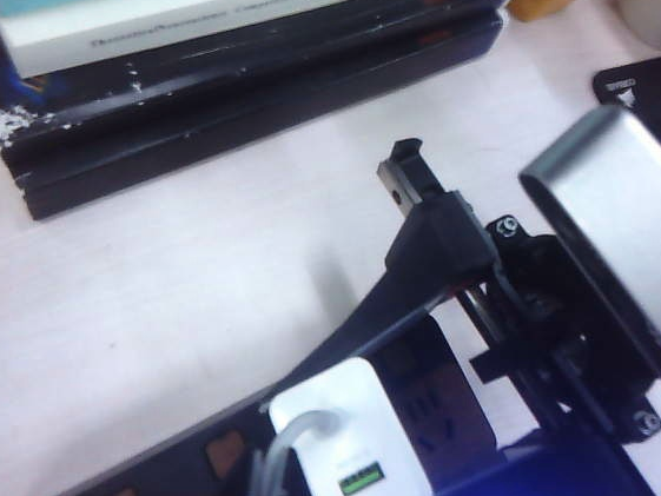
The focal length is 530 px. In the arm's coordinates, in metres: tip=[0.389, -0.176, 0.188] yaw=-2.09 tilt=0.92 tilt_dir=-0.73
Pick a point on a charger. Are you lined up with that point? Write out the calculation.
Charger: at (348, 449)
Going straight down, the gripper lands at: (210, 453)
Gap right in the image ≈ 0.031 m
Gap up in the image ≈ 0.002 m
Image right, in the arm's axes = (cos(yaw), sin(yaw)) = (cos(-2.09), sin(-2.09)) = (-0.496, -0.868)
Image up, in the arm's axes = (-sin(yaw), cos(yaw)) = (0.868, -0.496)
Move = gap right × image right + gap up × image up = 0.031 × (-0.496, -0.868) + 0.002 × (0.868, -0.496) = (-0.014, -0.028) m
Target = tip + move = (0.389, -0.176) + (-0.014, -0.028) = (0.375, -0.204) m
Distance to move = √((-0.014)² + (-0.028)²) = 0.031 m
Lined up (within 0.02 m)? 0.031 ≥ 0.02, so no
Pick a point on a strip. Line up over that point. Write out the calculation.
Strip: at (441, 408)
Going straight down, the gripper lands at: (210, 453)
Gap right in the image ≈ 0.100 m
Gap up in the image ≈ 0.020 m
Image right, in the arm's axes = (cos(yaw), sin(yaw)) = (cos(-2.09), sin(-2.09)) = (-0.496, -0.868)
Image up, in the arm's axes = (-sin(yaw), cos(yaw)) = (0.868, -0.496)
Move = gap right × image right + gap up × image up = 0.100 × (-0.496, -0.868) + 0.020 × (0.868, -0.496) = (-0.032, -0.097) m
Target = tip + move = (0.389, -0.176) + (-0.032, -0.097) = (0.357, -0.273) m
Distance to move = √((-0.032)² + (-0.097)²) = 0.102 m
Lined up already (within 0.02 m)? 0.102 ≥ 0.02, so no
